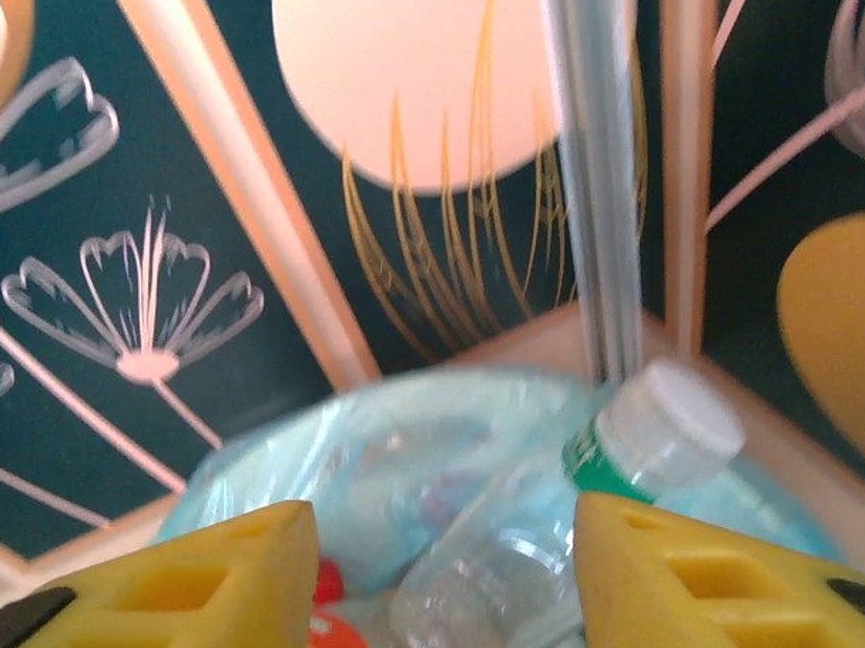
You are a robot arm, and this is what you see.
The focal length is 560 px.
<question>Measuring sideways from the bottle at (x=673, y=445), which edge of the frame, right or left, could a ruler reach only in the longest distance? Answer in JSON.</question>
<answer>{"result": "left"}</answer>
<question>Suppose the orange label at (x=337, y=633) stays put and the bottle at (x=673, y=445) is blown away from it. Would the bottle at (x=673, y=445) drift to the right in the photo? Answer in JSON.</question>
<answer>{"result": "yes"}</answer>
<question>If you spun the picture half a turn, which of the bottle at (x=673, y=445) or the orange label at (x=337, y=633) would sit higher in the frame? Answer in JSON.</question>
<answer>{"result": "the orange label"}</answer>
